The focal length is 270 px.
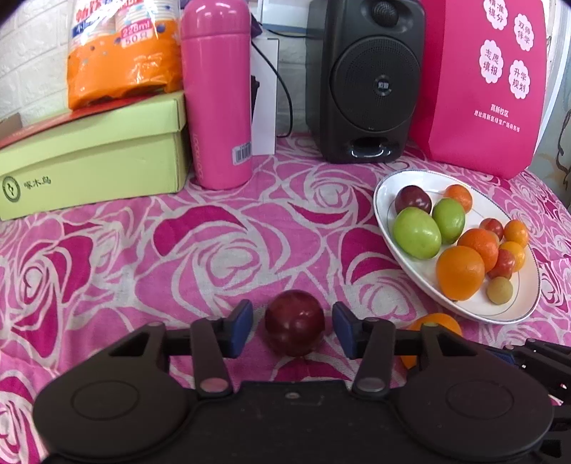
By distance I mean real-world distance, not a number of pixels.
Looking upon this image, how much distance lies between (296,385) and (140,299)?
0.141m

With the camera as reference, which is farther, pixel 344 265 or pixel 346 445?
pixel 344 265

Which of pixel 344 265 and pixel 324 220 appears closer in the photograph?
pixel 344 265

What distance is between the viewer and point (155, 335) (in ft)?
0.270

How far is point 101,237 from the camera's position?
18.8 centimetres

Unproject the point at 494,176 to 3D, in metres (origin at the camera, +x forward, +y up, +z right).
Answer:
(0.363, 0.122, 0.361)

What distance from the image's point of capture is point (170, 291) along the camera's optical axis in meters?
0.164

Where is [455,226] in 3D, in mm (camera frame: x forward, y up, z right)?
(212, 17, 150)

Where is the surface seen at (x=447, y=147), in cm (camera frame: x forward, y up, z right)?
(31.7, 14.0, 22.3)

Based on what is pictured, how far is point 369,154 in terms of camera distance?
31.1 cm

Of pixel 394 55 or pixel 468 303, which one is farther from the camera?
pixel 394 55

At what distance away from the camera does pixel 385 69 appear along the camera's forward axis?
227 millimetres

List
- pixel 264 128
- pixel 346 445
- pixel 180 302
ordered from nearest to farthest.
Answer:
pixel 346 445 → pixel 180 302 → pixel 264 128

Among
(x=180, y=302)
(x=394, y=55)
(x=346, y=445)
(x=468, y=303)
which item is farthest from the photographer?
(x=394, y=55)

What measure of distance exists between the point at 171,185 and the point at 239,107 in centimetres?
9.8

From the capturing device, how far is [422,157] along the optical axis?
0.349 meters

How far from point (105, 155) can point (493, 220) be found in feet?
1.312

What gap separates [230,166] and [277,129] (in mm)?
164

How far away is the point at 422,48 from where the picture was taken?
0.216 metres

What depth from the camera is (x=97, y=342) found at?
127 millimetres

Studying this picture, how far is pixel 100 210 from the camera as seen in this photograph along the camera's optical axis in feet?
0.692

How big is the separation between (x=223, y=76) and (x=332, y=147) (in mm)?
153

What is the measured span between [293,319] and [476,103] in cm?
38.4
